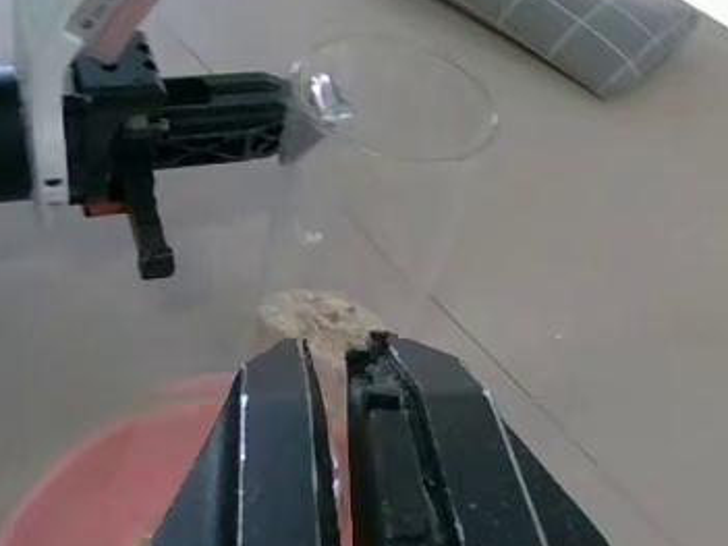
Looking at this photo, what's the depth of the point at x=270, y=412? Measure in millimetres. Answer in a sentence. The point at x=270, y=412 sits 74 millimetres from the camera.
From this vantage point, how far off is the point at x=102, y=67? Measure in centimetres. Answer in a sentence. The camera sees the point at x=102, y=67 at a depth of 26.2 centimetres.
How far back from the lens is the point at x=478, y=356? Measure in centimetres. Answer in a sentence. Looking through the camera, the point at x=478, y=356 is about 35.1 centimetres away.
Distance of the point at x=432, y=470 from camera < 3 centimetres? no
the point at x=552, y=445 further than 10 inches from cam yes
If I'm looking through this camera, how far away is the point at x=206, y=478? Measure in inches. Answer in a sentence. Relative to the camera, the point at x=206, y=478 sits at a depth of 2.7 inches.
